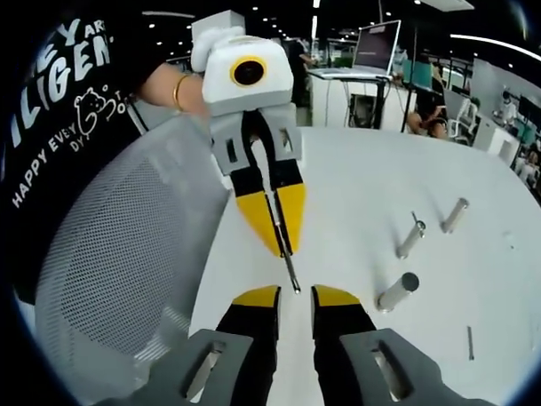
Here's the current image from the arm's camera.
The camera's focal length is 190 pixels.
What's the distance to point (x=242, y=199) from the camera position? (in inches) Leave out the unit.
5.0
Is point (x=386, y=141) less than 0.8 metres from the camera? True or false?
true
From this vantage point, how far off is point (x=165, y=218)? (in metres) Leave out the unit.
0.247
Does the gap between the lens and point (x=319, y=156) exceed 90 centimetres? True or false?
false
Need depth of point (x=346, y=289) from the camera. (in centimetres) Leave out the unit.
18.5
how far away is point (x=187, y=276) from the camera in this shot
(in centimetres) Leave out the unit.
26.1
